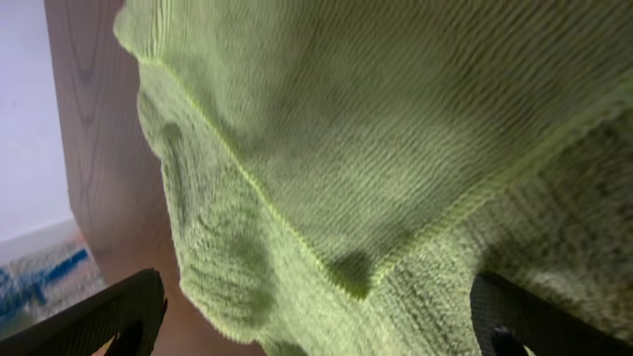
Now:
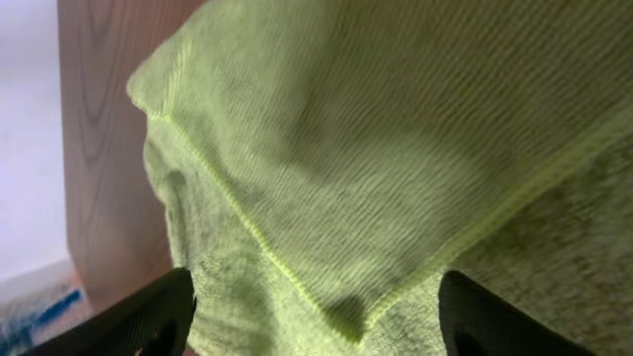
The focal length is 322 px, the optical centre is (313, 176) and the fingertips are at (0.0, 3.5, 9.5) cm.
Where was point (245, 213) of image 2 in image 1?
[244, 162]
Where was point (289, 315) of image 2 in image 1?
[290, 272]
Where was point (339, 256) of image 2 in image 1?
[346, 208]
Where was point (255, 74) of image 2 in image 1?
[253, 5]
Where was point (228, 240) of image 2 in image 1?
[227, 193]
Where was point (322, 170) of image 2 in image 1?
[330, 111]
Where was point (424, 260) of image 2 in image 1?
[442, 210]
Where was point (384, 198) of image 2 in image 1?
[397, 143]
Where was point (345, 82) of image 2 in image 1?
[355, 10]
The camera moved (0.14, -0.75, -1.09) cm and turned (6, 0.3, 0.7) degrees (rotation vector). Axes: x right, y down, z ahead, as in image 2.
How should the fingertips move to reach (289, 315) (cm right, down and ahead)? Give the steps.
Match in image 1: (290, 272)
Lens distortion: small
Without the rotation = (290, 272) rotated by (-6, -0.3, -0.7) degrees = (289, 310)
Shift in y = 310 - 315 = -5 px, too small to triangulate
Estimated depth ~ 17.1 cm
Right of the camera = (x - centre x) * depth / focal length = (289 - 313) * 17.1 / 322 = -1.3 cm
Down from the camera = (y - centre y) * depth / focal length = (315 - 176) * 17.1 / 322 = 7.4 cm
From the fingertips = (right, down, depth) - fingertips = (-1.3, 7.4, 17.1) - (0.0, 3.5, 9.5) = (-1.3, 3.9, 7.6) cm
Between the fingers? no
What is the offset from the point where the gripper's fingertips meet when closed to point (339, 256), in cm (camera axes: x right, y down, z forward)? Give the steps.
Match in image 1: (346, 208)
Lens distortion: small
Without the rotation = (346, 208) rotated by (-6, -0.3, -0.7) degrees = (345, 242)
Shift in y = 242 - 256 = -14 px
Pixels from centre = 242 - 176 = 66 px
Depth = (focal length * move down - pixels from centre * move ahead) / shift = (322 * (-0.75) - 66 * (-1.09)) / (-14) = (-241.5 - (-71.94)) / (-14) = -169.56 / (-14) = 12.1 cm
Right of the camera = (x - centre x) * depth / focal length = (339 - 313) * 12.1 / 322 = 1.0 cm
Down from the camera = (y - centre y) * depth / focal length = (256 - 176) * 12.1 / 322 = 3.0 cm
From the fingertips = (right, down, depth) - fingertips = (1.0, 3.0, 12.1) - (0.0, 3.5, 9.5) = (1.0, -0.5, 2.6) cm
Between the fingers? no
